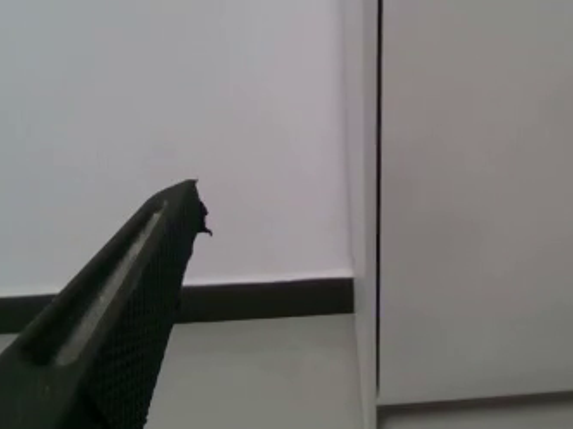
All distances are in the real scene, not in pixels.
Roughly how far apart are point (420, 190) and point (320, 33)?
0.882 ft

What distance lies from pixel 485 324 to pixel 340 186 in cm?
26.8

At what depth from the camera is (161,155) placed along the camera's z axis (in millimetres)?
685

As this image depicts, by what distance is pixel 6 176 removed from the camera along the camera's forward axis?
2.319 feet

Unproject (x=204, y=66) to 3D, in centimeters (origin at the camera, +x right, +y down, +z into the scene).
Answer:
(-8.7, -16.0, 62.5)

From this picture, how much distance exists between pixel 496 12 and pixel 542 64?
5.0 cm

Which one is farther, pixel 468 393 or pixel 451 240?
pixel 468 393

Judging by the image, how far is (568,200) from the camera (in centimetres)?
40.8

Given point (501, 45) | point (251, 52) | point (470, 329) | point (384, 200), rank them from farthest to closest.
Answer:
1. point (251, 52)
2. point (470, 329)
3. point (384, 200)
4. point (501, 45)

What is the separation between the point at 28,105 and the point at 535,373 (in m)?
0.609

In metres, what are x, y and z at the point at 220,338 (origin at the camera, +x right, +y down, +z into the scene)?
(-0.090, 0.171, 0.792)

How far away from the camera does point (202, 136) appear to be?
2.199 ft

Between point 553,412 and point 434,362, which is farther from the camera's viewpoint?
point 553,412

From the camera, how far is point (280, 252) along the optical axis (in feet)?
2.491

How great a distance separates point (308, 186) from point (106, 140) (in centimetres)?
23.8

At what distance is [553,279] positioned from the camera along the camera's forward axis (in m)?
0.456

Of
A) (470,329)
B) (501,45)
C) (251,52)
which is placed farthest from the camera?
(251,52)

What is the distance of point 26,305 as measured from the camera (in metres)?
0.800

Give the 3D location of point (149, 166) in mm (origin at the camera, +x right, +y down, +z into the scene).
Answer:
(-160, -57, 694)

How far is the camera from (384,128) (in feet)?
1.227

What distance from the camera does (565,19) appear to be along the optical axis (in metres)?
0.330

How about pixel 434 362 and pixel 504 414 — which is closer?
pixel 434 362

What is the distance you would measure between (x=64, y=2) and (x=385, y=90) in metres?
0.393
